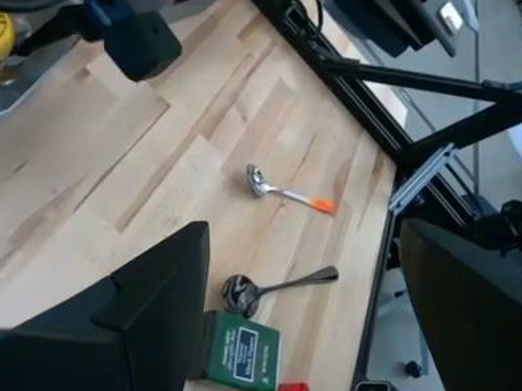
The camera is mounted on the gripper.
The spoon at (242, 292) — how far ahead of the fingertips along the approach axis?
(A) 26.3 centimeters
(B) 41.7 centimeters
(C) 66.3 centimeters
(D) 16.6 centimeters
A

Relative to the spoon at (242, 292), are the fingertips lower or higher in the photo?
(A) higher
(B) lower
A

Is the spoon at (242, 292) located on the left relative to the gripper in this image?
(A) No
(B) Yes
B

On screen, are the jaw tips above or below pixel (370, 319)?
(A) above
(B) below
A

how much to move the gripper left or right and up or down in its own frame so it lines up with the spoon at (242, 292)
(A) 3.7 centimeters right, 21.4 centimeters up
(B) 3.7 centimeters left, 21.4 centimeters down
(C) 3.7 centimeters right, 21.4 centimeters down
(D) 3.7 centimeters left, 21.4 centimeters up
B

